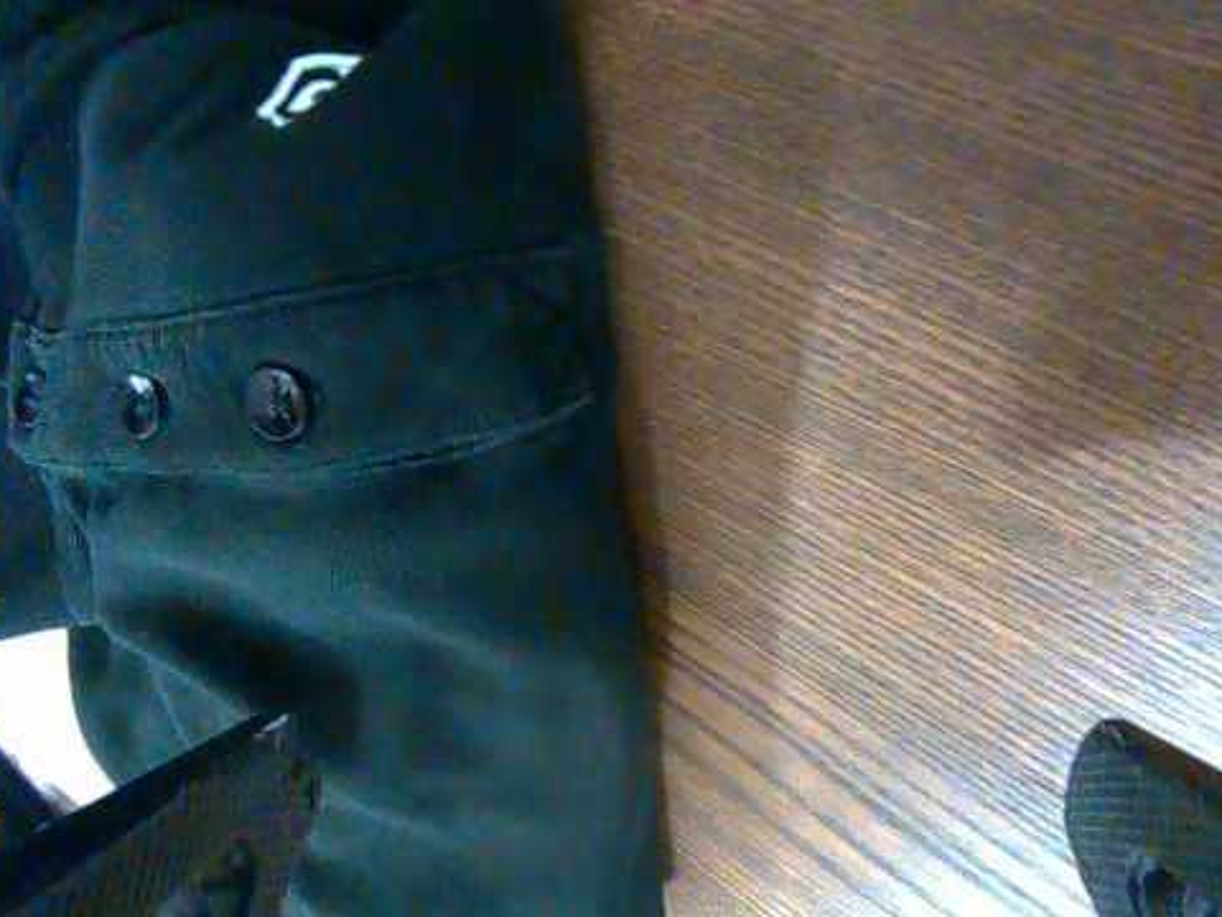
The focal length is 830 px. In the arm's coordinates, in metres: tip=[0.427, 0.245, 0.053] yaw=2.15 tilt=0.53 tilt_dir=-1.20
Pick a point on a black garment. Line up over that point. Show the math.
Black garment: pixel (360, 574)
Spot straight below the gripper: (863, 562)
Gap right in the picture ≈ -0.079 m
Gap up in the picture ≈ -0.003 m
Picture right, in the arm's axes = (cos(yaw), sin(yaw)) = (cos(2.15), sin(2.15)) = (-0.547, 0.837)
Picture up, in the arm's axes = (-sin(yaw), cos(yaw)) = (-0.837, -0.547)
Move = gap right × picture right + gap up × picture up = -0.079 × (-0.547, 0.837) + (-0.003) × (-0.837, -0.547) = (0.046, -0.064) m
Target = tip + move = (0.427, 0.245) + (0.046, -0.064) = (0.473, 0.181) m
Distance to move = √(0.046² + (-0.064)²) = 0.079 m
Already lined up (within 0.02 m)? 0.079 ≥ 0.02, so no
